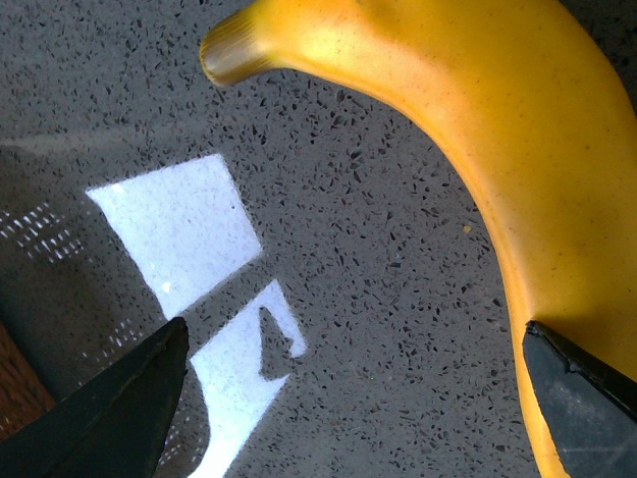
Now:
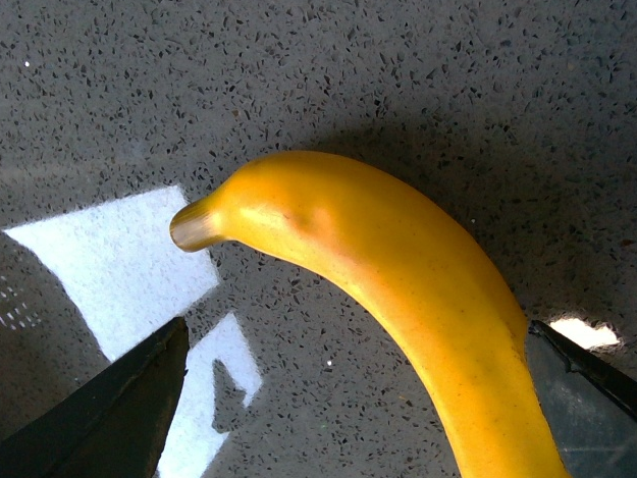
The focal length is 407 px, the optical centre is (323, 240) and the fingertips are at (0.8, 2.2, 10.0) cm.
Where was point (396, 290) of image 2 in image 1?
[499, 112]
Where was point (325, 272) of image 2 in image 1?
[399, 93]
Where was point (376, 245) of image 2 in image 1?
[482, 41]
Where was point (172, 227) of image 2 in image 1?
[204, 51]
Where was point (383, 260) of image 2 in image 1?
[489, 64]
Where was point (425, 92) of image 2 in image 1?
out of view
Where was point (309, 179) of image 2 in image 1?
out of view
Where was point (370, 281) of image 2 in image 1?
[463, 98]
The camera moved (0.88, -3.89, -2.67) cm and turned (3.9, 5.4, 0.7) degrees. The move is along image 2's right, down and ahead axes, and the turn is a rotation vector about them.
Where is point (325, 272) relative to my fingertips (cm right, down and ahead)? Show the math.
In image 1: (399, 93)
Lens distortion: small
Corrected for the turn = (399, 93) rotated by (-3.9, -5.4, -0.7) degrees = (357, 125)
Parallax in y = 125 - 272 = -147 px
Pixels from centre = 125 - 240 = -115 px
Depth = (focal length × move down - pixels from centre × move ahead) / parallax = (407 × (-3.89) - (-115) × (-2.67)) / (-147) = (-1583.23 - 307.05) / (-147) = -1890.28 / (-147) = 12.9 cm
Right of the camera = (x - centre x) × depth / focal length = (325 - 323) × 12.9 / 407 = 0.1 cm
Down from the camera = (y - centre y) × depth / focal length = (272 - 240) × 12.9 / 407 = 1.0 cm
From the fingertips = (right, down, depth) - fingertips = (0.1, 1.0, 12.9) - (0.8, 2.2, 10.0) = (-0.7, -1.2, 2.9) cm
Between the fingers? no
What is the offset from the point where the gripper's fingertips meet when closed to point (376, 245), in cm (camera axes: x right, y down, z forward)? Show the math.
In image 1: (482, 41)
Lens distortion: small
Corrected for the turn = (482, 41) rotated by (-3.9, -5.4, -0.7) degrees = (433, 78)
Parallax in y = 78 - 245 = -167 px
Pixels from centre = 78 - 240 = -162 px
Depth = (focal length × move down - pixels from centre × move ahead) / parallax = (407 × (-3.89) - (-162) × (-2.67)) / (-167) = (-1583.23 - 432.54) / (-167) = -2015.77 / (-167) = 12.1 cm
Right of the camera = (x - centre x) × depth / focal length = (376 - 323) × 12.1 / 407 = 1.6 cm
Down from the camera = (y - centre y) × depth / focal length = (245 - 240) × 12.1 / 407 = 0.1 cm
From the fingertips = (right, down, depth) - fingertips = (1.6, 0.1, 12.1) - (0.8, 2.2, 10.0) = (0.8, -2.1, 2.1) cm
Between the fingers? no
